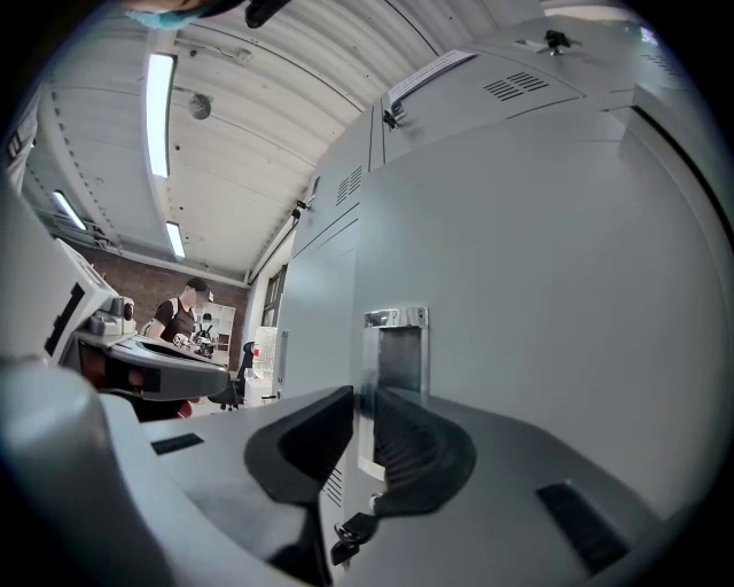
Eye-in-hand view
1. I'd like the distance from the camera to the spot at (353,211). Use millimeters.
237 mm
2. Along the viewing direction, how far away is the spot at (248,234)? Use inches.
97.4 in
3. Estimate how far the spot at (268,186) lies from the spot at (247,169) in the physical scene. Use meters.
0.319 m
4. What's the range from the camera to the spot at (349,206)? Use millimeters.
252 mm
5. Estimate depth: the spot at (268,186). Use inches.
65.0 in
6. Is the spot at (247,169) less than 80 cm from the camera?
no
